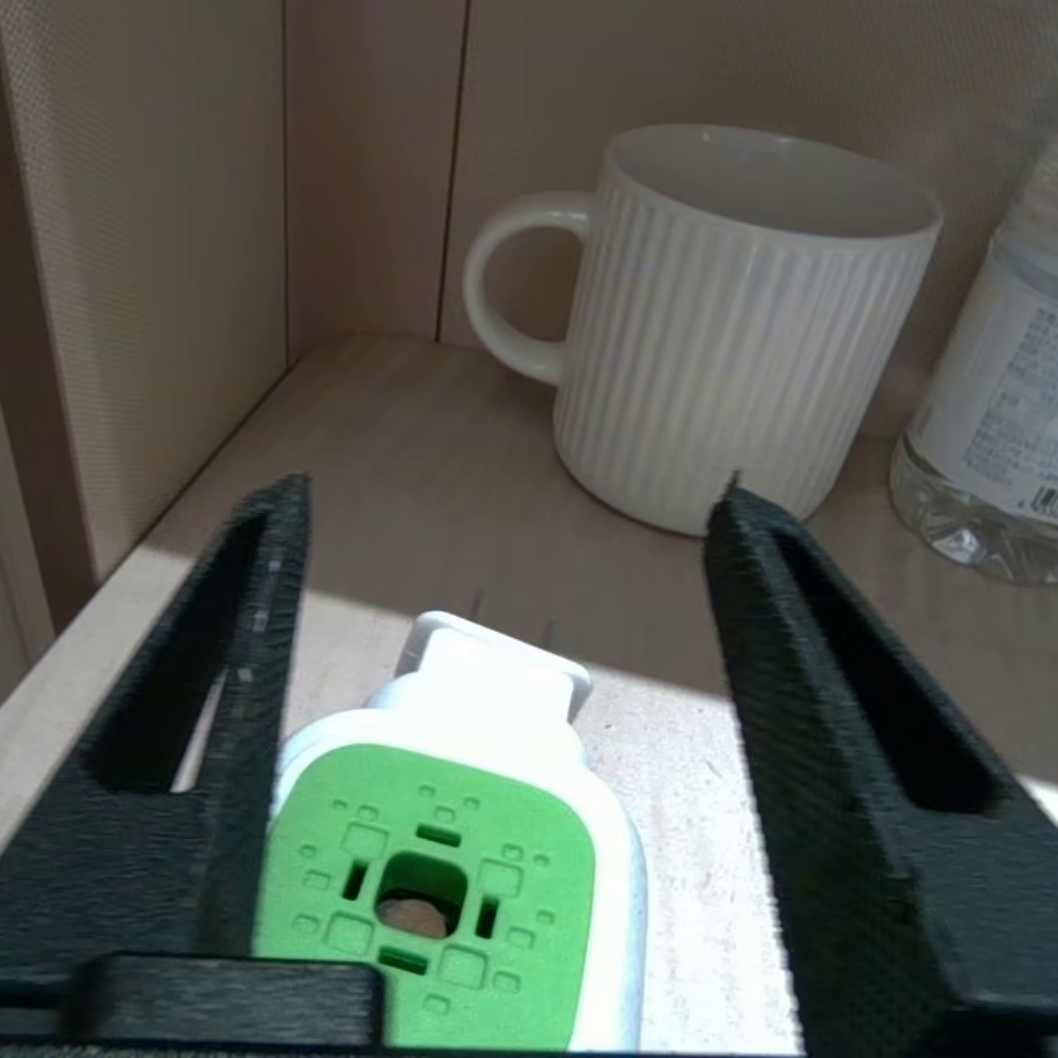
Would you mind estimating how wide the white ribbed mug @ (760, 237) is in inches? Reply in plain English. Around 4.8 inches, I'd say.
What distance is the white ribbed mug @ (760, 237) from the camera at in inches? Reply in plain English. Close to 9.4 inches.
